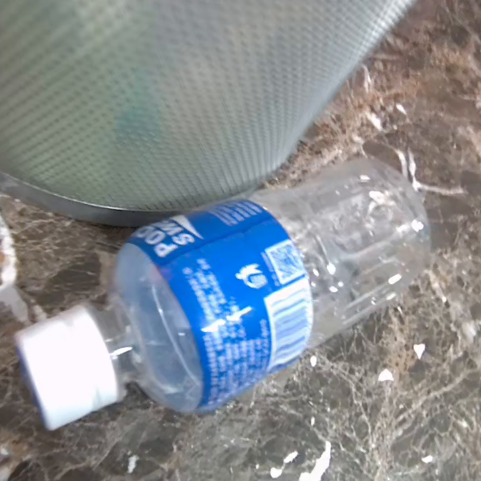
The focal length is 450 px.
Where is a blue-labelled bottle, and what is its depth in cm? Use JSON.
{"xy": [243, 280], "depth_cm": 14.0}
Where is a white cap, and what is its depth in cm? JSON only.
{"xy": [61, 346], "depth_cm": 12.9}
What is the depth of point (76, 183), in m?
0.17
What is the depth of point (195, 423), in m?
0.18
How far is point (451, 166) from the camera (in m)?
0.31
